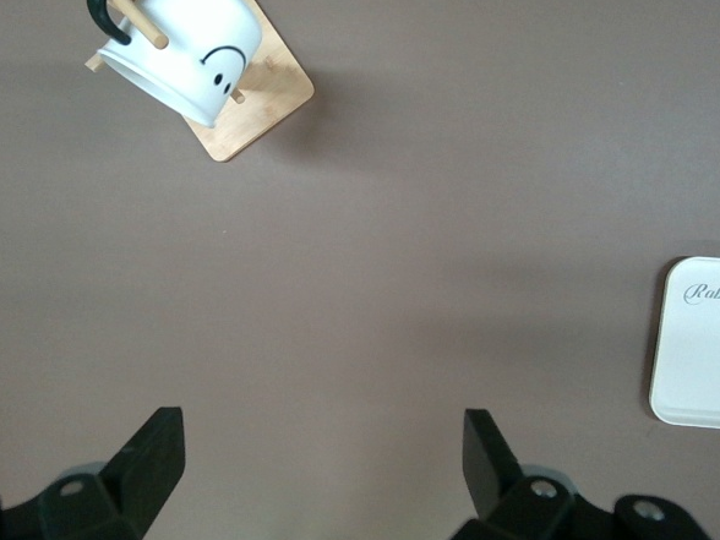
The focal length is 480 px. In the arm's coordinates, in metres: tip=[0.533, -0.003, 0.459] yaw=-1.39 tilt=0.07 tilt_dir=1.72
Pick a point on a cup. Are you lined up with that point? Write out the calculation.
Cup: at (212, 30)
Spot straight below the gripper: (372, 271)
Offset right in the picture ≈ -0.098 m
Offset up in the picture ≈ 0.206 m
Picture right, in the arm's axes = (cos(yaw), sin(yaw)) = (cos(-1.39), sin(-1.39)) = (0.180, -0.984)
Picture up, in the arm's axes = (-sin(yaw), cos(yaw)) = (0.984, 0.180)
Move = offset right * picture right + offset up * picture up = -0.098 * (0.180, -0.984) + 0.206 * (0.984, 0.180) = (0.185, 0.134) m
Target = tip + move = (0.533, -0.003) + (0.185, 0.134) = (0.718, 0.131) m
Length of the move = sqrt(0.185^2 + 0.134^2) = 0.228 m
Lined up (within 0.02 m)? 0.228 >= 0.02, so no
